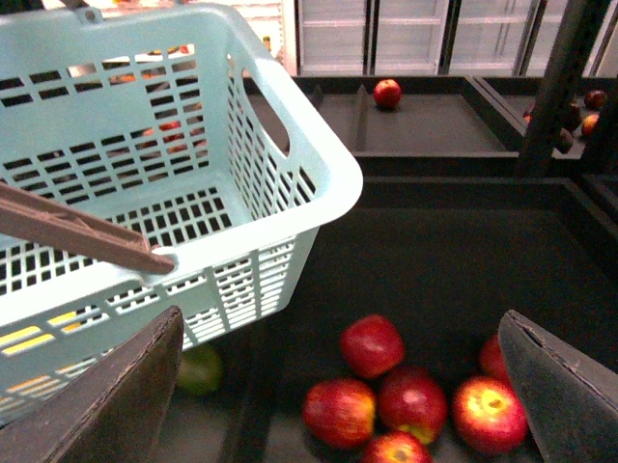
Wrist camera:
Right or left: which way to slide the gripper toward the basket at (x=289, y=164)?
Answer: Left.
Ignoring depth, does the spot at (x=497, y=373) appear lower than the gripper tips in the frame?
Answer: Yes.
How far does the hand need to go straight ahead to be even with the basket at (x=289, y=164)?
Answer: About 20.6 centimeters.
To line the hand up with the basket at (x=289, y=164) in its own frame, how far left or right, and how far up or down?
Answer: Left 2.4 centimeters, down 3.0 centimeters.
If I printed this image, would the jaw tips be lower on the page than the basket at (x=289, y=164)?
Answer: Yes.
